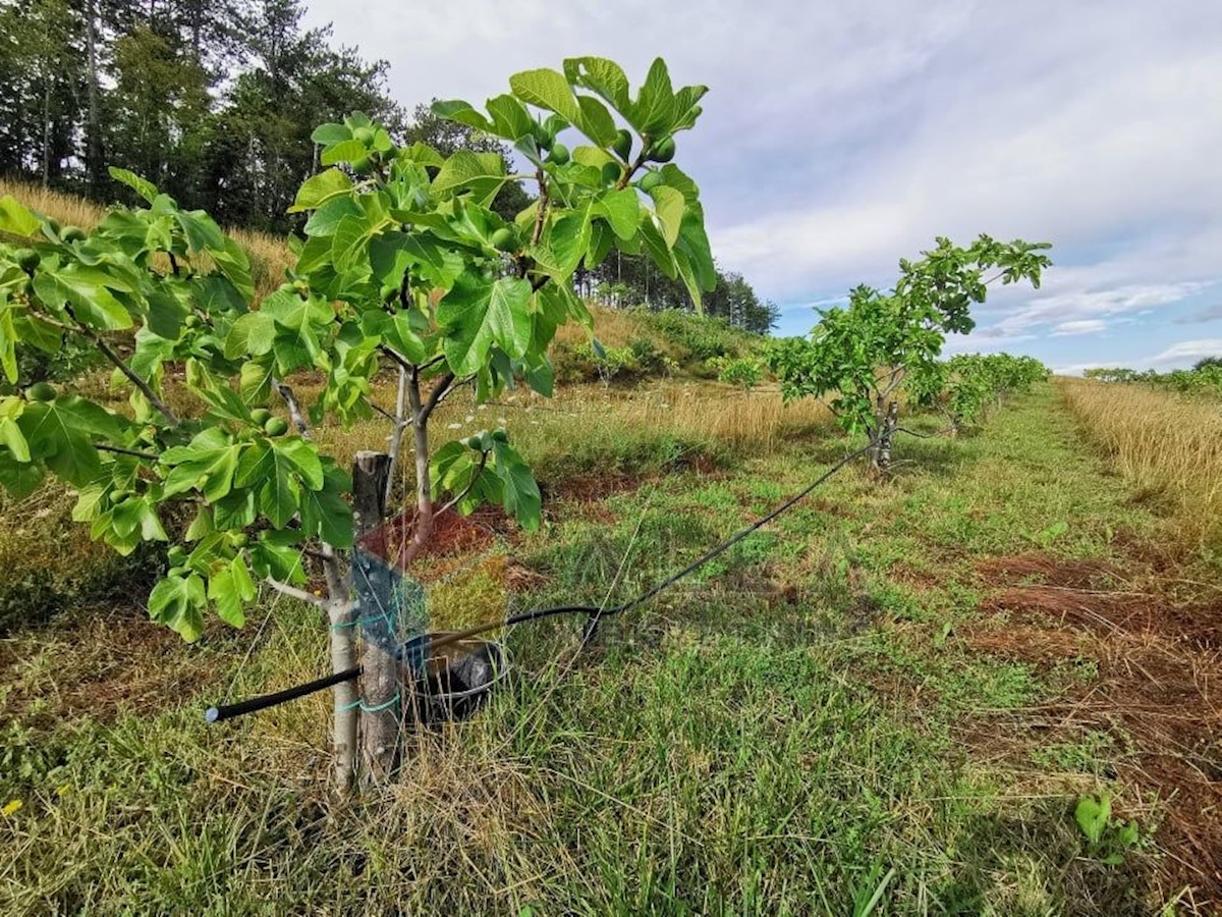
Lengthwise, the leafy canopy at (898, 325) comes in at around 2.00 m.
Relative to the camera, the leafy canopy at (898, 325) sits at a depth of 4.45 m.
